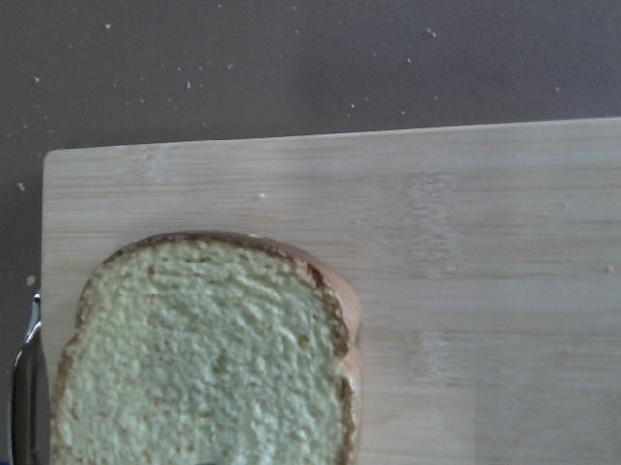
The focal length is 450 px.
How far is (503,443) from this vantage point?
0.159 metres

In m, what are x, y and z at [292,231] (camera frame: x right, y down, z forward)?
(-0.007, 0.000, 0.175)

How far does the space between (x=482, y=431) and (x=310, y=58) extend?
0.161 m

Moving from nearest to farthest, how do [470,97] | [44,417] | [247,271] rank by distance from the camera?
[247,271] < [470,97] < [44,417]

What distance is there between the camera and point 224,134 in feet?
0.646

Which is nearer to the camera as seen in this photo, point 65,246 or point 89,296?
point 89,296

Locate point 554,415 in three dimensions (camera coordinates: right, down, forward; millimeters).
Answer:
(85, 64, 156)

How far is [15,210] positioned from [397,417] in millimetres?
197

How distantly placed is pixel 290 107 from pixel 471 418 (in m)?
0.141

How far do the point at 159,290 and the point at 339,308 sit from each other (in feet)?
0.215

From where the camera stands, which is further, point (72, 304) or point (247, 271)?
point (72, 304)

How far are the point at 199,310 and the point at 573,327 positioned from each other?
0.131 meters

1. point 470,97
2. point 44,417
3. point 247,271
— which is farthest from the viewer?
point 44,417

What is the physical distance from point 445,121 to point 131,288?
0.137 m

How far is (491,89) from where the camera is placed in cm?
17.7

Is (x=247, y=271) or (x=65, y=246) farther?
(x=65, y=246)

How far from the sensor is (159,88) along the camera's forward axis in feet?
0.667

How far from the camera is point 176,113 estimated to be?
0.661 ft

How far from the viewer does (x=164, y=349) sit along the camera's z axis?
16.1 cm

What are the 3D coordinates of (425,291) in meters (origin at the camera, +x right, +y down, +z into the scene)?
(0.042, 0.022, 0.165)

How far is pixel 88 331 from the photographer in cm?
16.7

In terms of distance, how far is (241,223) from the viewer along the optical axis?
0.586 feet

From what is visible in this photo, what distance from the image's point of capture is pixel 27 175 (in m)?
0.214
